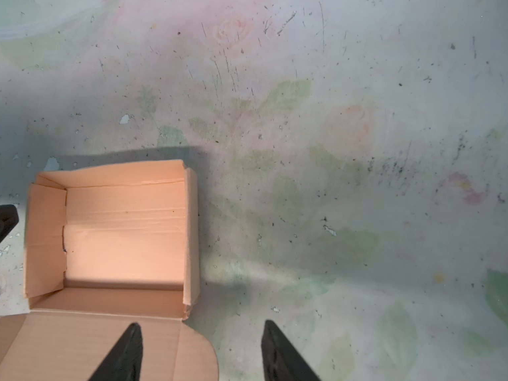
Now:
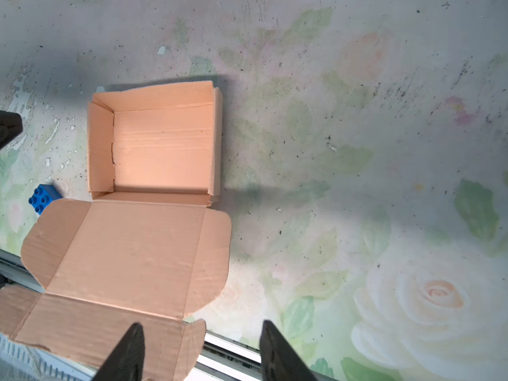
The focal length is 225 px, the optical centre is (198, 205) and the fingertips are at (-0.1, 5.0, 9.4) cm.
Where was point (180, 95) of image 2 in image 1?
[146, 172]
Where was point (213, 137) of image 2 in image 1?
[187, 224]
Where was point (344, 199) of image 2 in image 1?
[354, 295]
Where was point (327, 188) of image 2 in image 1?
[332, 280]
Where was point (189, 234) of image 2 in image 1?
[160, 371]
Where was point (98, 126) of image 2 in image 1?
[41, 211]
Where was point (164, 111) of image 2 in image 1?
[128, 187]
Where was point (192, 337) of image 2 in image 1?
out of view
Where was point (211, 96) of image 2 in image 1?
[183, 175]
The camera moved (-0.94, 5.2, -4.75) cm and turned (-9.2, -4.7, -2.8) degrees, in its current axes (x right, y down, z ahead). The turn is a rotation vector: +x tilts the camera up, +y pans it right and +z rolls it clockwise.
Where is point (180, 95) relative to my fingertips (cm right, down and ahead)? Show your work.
Match in image 1: (146, 172)
Lens distortion: small, but non-square pixels can throw off triangulation
Depth by eye ≈ 25.3 cm
Right of the camera ≈ -2.0 cm
Down from the camera ≈ -11.6 cm
From the fingertips = (right, down, depth) - fingertips = (-2.0, -11.6, 25.3) - (-0.1, 5.0, 9.4) = (-1.9, -16.6, 15.9) cm
Is that point where the fingertips would close? no
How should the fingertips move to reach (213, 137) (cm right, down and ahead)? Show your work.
Match in image 1: (187, 224)
Lens distortion: small, but non-square pixels can throw off triangulation
Depth by eye ≈ 23.7 cm
Right of the camera ≈ 1.6 cm
Down from the camera ≈ -6.6 cm
From the fingertips = (right, down, depth) - fingertips = (1.6, -6.6, 23.7) - (-0.1, 5.0, 9.4) = (1.7, -11.6, 14.3) cm
Is that point where the fingertips would close? no
